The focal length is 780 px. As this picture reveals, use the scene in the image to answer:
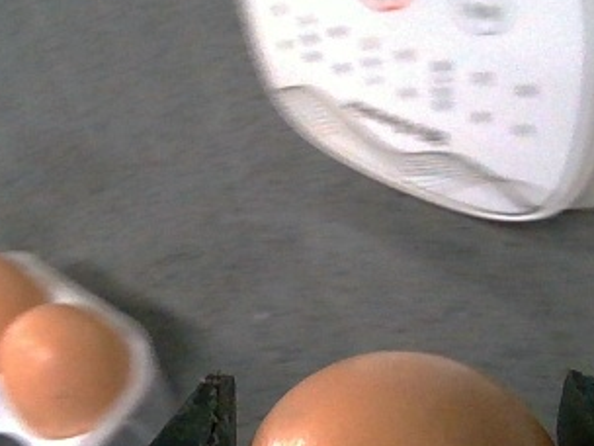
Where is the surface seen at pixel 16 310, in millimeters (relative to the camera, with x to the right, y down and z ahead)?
(-100, 31, 279)

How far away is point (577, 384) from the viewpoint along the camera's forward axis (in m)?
0.09

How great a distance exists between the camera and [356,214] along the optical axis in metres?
0.34

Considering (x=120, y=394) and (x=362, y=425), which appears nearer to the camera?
(x=362, y=425)

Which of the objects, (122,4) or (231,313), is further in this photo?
(122,4)

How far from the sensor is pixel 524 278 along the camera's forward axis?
29.6 cm

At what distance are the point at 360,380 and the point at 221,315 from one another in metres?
0.23

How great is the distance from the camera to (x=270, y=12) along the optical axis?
29.3cm

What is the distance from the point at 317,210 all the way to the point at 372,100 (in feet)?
0.23

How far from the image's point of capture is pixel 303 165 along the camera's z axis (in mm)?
365

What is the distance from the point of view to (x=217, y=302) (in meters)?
0.32

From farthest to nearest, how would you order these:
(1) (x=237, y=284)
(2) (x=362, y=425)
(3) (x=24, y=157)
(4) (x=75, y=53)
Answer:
1. (4) (x=75, y=53)
2. (3) (x=24, y=157)
3. (1) (x=237, y=284)
4. (2) (x=362, y=425)

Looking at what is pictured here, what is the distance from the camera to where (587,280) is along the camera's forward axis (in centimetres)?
29.1

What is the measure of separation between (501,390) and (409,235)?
23.3 cm

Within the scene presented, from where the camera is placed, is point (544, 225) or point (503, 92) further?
point (544, 225)

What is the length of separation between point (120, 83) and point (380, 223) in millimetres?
192

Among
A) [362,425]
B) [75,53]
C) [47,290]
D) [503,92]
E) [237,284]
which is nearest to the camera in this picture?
[362,425]

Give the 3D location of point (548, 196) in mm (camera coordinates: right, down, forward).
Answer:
(87, -9, 266)

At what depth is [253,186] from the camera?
0.36m

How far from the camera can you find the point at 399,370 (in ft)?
0.30

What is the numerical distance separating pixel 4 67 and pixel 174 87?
0.12m

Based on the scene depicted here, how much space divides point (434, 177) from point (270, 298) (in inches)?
3.22

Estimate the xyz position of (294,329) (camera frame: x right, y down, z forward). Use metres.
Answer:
(-0.001, 0.041, 0.302)
